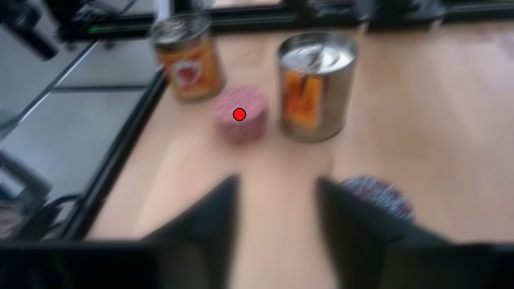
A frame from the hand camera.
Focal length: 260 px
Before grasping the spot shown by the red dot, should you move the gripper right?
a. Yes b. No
b. No
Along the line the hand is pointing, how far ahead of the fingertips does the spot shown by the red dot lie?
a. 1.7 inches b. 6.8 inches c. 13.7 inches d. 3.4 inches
b. 6.8 inches
